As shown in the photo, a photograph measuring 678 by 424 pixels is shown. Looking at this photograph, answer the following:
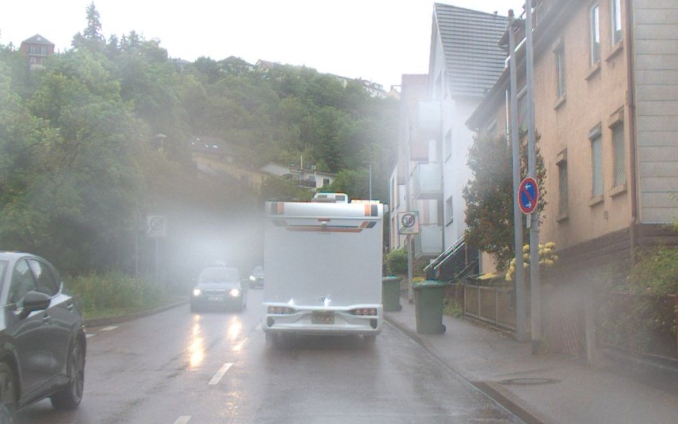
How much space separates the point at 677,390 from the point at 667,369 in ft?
1.17

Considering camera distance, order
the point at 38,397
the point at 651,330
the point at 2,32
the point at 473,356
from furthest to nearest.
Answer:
the point at 2,32 → the point at 473,356 → the point at 651,330 → the point at 38,397

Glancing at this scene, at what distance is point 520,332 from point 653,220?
3.25 meters

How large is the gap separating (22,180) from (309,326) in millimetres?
13052

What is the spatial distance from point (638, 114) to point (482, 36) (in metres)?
29.3

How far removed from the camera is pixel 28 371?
9279mm

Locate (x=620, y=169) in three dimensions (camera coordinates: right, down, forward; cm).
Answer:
(586, -85, 2236)

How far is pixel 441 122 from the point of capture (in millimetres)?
49558

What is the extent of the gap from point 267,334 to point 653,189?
309 inches

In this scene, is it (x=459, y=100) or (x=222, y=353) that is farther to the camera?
(x=459, y=100)

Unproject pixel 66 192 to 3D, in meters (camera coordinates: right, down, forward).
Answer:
(-7.42, -0.50, 29.26)

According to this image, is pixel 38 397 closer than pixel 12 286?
Yes

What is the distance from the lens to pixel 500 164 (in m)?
25.0

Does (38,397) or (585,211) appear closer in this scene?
(38,397)

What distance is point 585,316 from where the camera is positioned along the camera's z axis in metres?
16.2

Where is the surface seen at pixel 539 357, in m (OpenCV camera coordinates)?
(3.21, 2.22, 17.07)

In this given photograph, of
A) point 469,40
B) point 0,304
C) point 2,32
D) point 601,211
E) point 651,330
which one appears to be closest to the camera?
point 0,304

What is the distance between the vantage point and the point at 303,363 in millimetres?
19218

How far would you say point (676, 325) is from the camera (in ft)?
39.5

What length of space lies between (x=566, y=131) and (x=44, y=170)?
47.2ft

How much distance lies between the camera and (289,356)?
18424 millimetres

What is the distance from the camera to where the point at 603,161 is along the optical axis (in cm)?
2330

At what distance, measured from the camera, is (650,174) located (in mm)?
20612
